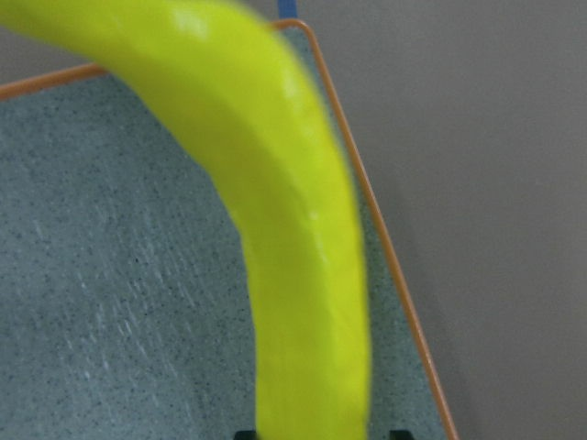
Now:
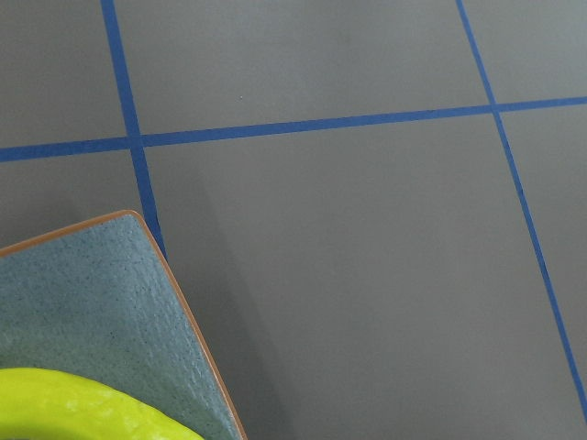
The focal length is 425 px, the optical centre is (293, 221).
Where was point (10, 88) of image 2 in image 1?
out of view
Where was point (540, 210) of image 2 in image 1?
out of view
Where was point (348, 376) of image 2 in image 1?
[547, 331]
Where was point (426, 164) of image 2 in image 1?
out of view
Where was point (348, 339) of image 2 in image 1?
[552, 280]
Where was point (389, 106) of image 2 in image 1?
out of view
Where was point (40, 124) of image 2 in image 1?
out of view
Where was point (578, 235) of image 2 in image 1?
out of view
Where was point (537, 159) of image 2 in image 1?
out of view
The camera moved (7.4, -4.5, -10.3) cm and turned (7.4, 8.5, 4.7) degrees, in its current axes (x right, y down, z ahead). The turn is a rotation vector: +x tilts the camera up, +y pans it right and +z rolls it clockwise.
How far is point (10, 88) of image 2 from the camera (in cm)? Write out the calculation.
In image 1: out of view, so can't triangulate
Estimated depth ≈ 31.2 cm
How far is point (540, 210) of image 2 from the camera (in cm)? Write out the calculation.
In image 1: out of view, so can't triangulate
Estimated depth ≈ 50.0 cm
